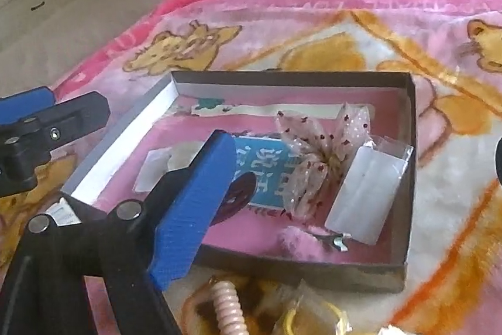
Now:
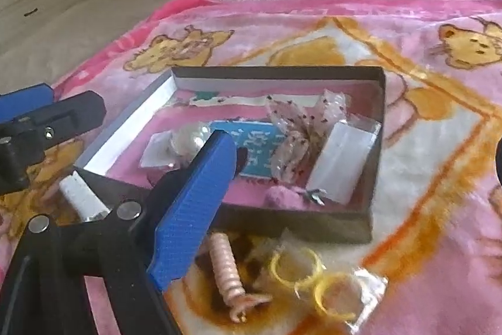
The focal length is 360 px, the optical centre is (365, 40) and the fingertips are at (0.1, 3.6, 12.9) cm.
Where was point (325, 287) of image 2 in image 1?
out of view
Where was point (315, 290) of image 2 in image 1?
out of view
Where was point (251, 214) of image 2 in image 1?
[262, 261]
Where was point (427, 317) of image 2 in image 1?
out of view
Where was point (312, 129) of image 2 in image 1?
[331, 151]
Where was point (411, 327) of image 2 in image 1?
out of view
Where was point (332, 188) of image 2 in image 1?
[357, 228]
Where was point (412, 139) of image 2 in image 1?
[446, 158]
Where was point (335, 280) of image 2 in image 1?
out of view
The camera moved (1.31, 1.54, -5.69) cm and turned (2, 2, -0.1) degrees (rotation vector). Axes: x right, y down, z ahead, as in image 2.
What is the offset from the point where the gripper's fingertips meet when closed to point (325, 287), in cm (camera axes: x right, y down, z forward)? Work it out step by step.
Match in image 1: out of view, so can't triangulate
Depth ≈ 19.2 cm
Right of the camera ≈ -2.6 cm
Down from the camera ≈ 16.0 cm
Offset = (right, down, depth) − fingertips = (-2.6, 16.0, 19.2) − (0.1, 3.6, 12.9) = (-2.7, 12.4, 6.3) cm
Between the fingers? no
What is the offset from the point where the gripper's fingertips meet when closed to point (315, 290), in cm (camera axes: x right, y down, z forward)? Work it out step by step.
Match in image 1: out of view, so can't triangulate
Depth ≈ 18.9 cm
Right of the camera ≈ -3.2 cm
Down from the camera ≈ 16.1 cm
Offset = (right, down, depth) − fingertips = (-3.2, 16.1, 18.9) − (0.1, 3.6, 12.9) = (-3.3, 12.5, 6.0) cm
Between the fingers? no
